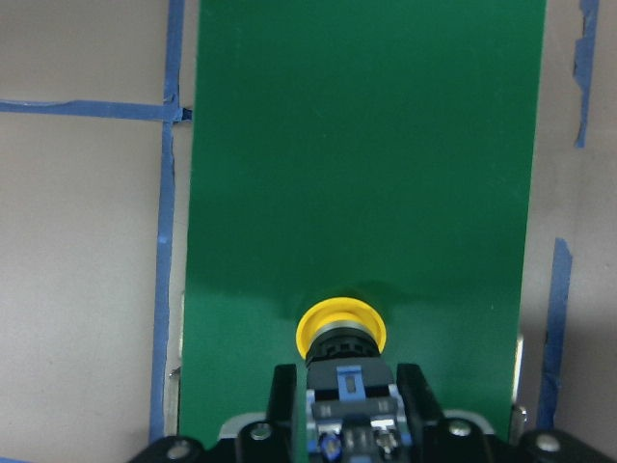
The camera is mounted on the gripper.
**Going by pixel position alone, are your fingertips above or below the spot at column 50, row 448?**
above

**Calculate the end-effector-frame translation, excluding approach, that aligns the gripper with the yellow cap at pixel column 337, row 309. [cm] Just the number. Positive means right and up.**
(-0.1, 2.1)

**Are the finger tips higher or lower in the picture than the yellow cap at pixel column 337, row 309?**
lower

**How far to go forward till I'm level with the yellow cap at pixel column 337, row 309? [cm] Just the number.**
3.3

